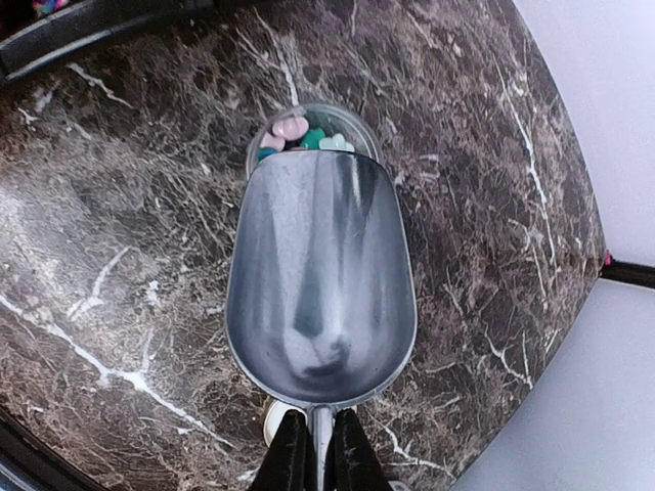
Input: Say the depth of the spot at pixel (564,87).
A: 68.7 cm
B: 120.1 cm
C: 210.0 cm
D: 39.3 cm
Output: D
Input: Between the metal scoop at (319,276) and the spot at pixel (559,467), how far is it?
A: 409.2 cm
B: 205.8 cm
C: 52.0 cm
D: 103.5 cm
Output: C
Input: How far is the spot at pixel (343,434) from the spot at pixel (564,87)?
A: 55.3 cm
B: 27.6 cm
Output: A
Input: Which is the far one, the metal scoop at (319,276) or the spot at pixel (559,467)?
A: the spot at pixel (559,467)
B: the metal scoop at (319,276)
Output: A
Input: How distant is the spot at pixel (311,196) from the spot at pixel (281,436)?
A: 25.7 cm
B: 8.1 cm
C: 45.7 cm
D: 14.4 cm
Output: B
